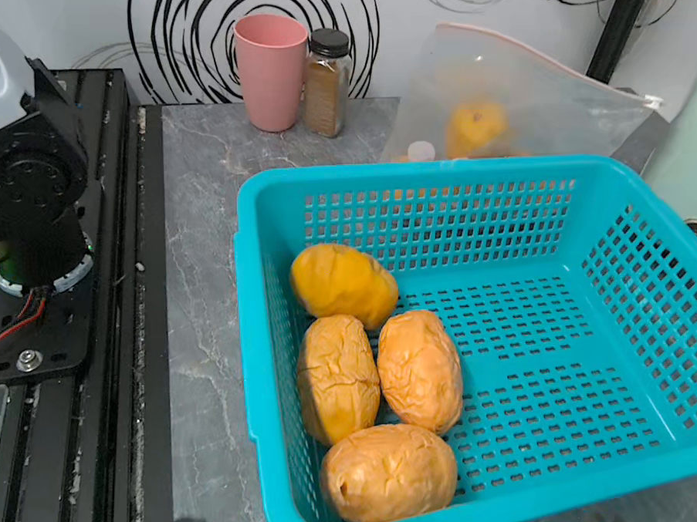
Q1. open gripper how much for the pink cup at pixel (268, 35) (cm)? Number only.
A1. 7.1

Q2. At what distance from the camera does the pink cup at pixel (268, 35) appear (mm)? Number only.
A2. 583

